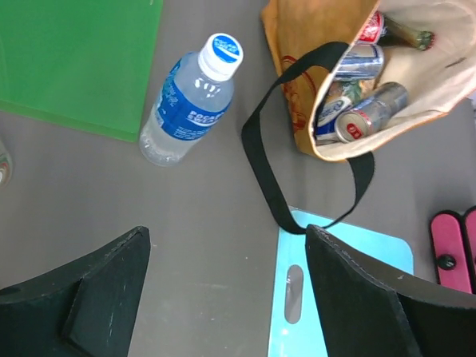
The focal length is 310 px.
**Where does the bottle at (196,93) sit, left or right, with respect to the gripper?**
left

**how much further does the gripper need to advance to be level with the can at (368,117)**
27.3 centimeters

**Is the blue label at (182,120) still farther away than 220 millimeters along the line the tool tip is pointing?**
no

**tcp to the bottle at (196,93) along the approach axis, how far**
15.2 centimeters

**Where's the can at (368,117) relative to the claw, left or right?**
right

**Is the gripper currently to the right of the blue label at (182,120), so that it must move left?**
yes

